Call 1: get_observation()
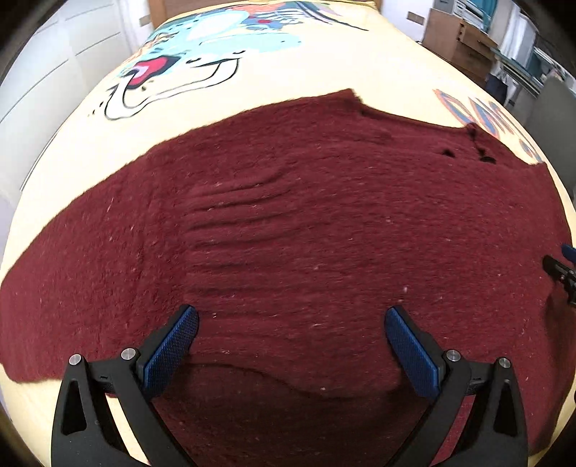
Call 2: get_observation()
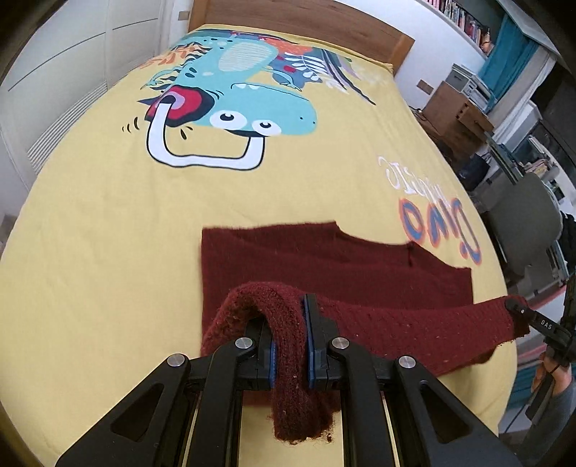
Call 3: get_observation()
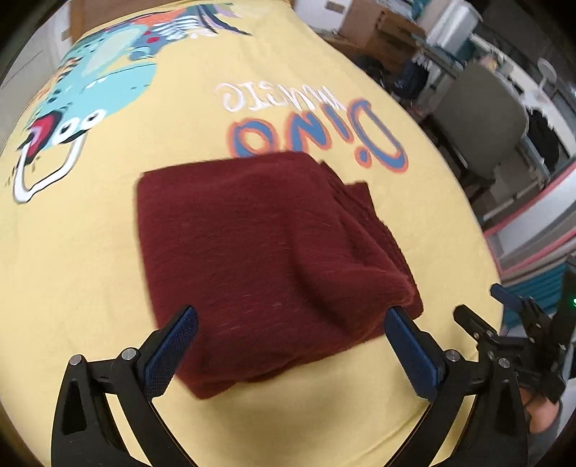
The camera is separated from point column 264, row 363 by 6.1 in.
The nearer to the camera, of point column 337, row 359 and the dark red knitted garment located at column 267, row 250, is the dark red knitted garment located at column 267, row 250.
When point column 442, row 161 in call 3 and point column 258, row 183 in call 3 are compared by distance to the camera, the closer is point column 258, row 183 in call 3.
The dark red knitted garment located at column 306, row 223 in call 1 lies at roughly 4.6 in from the camera.
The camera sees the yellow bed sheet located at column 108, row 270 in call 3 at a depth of 7.7 in.
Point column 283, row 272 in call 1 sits 4.2 in from the camera.
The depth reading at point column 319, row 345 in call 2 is 3.0 in.
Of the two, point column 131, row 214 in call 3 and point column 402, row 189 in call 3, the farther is point column 402, row 189 in call 3.
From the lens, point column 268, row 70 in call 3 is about 16.9 in away.
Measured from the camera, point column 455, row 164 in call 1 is 5.5 in away.
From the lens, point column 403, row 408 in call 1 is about 3.1 in away.
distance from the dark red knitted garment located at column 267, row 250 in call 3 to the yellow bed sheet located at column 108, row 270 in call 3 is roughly 7.7 in
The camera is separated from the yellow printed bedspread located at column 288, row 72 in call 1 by 8.7 in.
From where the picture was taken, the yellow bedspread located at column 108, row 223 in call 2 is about 9.7 in away.
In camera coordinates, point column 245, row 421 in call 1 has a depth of 3.1 in.
